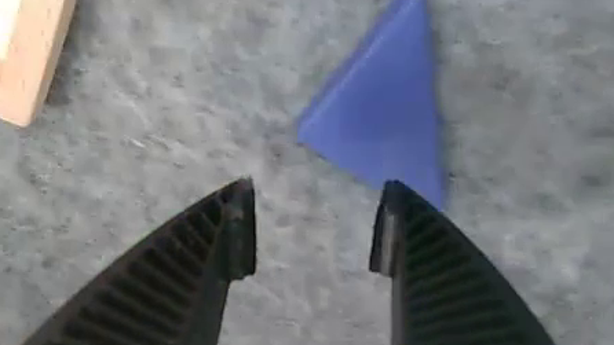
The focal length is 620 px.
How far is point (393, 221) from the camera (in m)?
0.114
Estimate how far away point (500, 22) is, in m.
0.139
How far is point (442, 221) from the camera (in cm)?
11.2
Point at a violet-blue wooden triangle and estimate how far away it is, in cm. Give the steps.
Position in the image: (384, 109)
Opposite edges: (310, 104), (436, 95)
Span in pixels = √((436 − 310)² + (104 − 95)²) = 126 px
True span ≈ 2.9 cm
Depth = focal length × true span ÷ span in pixels = 620 × 2.9 ÷ 126 = 14.3 cm
